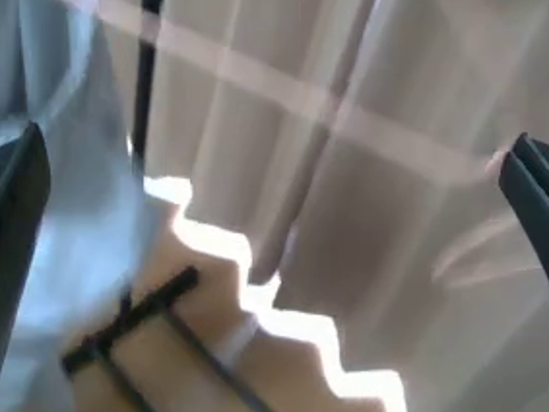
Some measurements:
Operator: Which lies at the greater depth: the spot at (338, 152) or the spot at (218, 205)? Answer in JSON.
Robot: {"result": "spot at (218, 205)"}
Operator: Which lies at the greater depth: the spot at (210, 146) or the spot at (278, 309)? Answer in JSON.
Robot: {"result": "spot at (278, 309)"}
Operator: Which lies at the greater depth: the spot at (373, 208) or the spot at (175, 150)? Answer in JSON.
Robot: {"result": "spot at (175, 150)"}
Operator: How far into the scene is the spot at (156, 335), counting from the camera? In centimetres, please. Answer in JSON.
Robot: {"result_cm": 112.6}
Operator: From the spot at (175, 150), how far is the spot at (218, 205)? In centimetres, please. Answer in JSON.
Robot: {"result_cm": 11.9}
